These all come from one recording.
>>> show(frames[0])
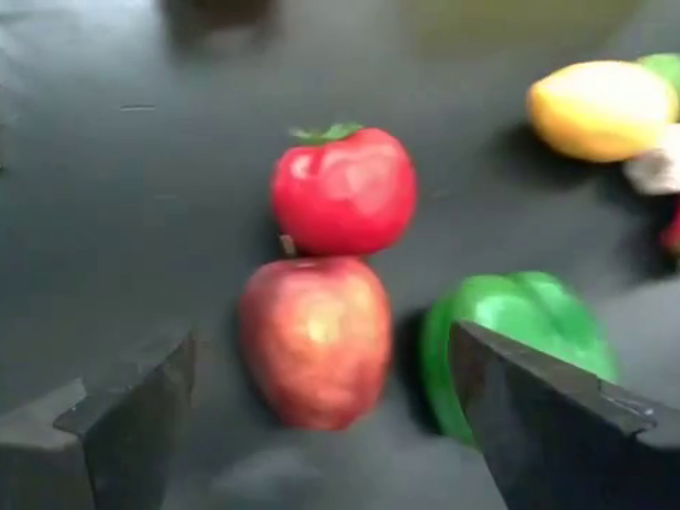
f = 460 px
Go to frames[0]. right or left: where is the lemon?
right

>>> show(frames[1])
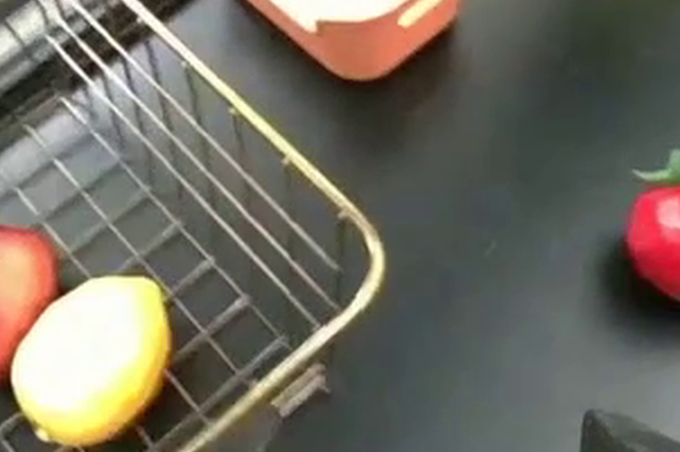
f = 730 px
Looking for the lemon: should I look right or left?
left

